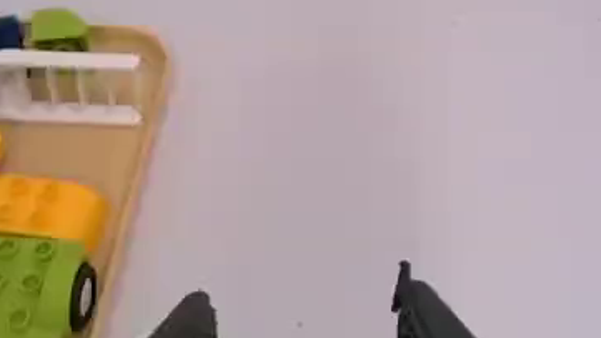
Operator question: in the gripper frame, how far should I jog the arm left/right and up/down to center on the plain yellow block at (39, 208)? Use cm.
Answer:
left by 12.6 centimetres and down by 11.4 centimetres
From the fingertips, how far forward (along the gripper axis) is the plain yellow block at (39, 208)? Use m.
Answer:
approximately 0.178 metres
